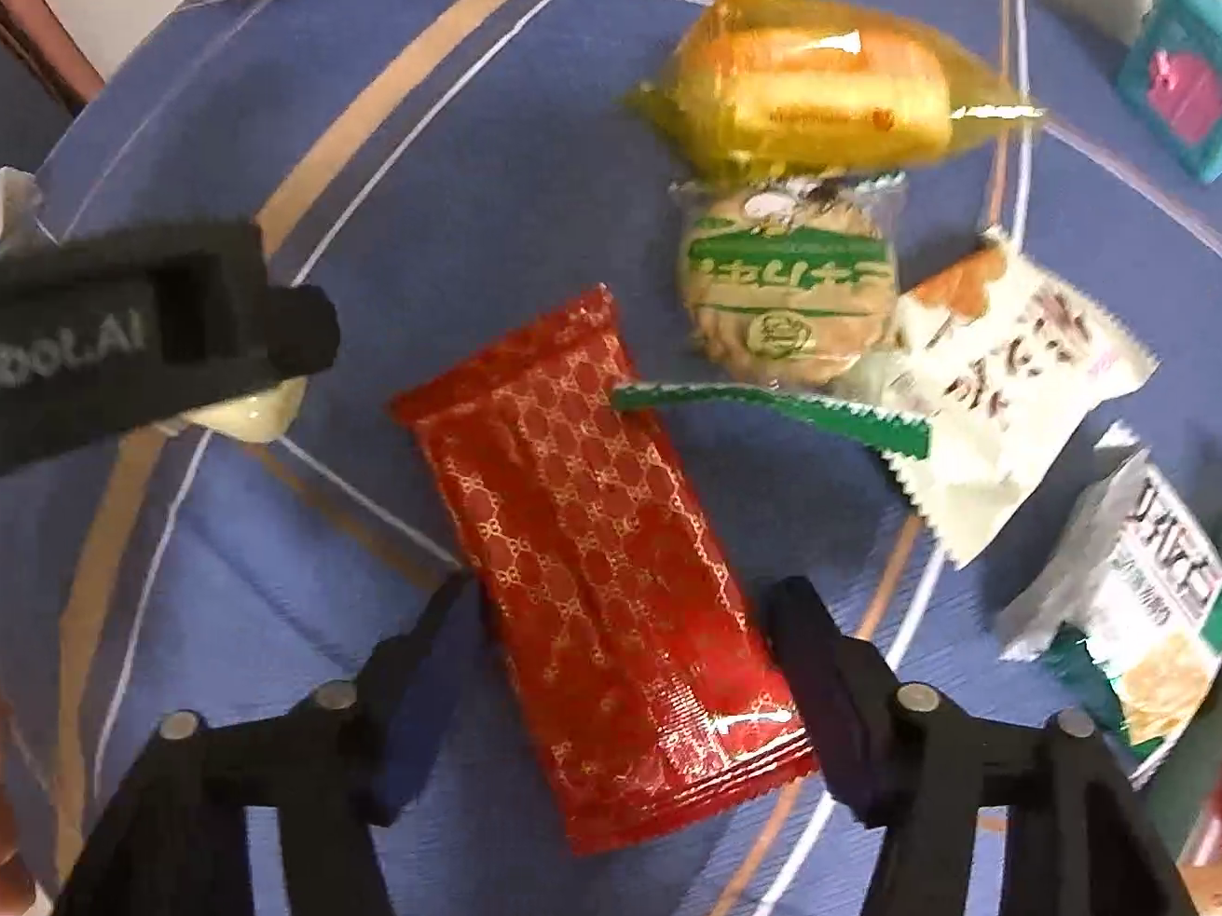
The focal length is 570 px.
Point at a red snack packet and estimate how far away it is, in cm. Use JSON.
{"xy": [602, 579], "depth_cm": 11.4}
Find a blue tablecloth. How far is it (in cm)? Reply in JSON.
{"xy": [516, 149], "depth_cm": 16.6}
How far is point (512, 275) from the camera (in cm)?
15.2
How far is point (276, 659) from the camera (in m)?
0.13
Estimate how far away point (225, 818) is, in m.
0.05
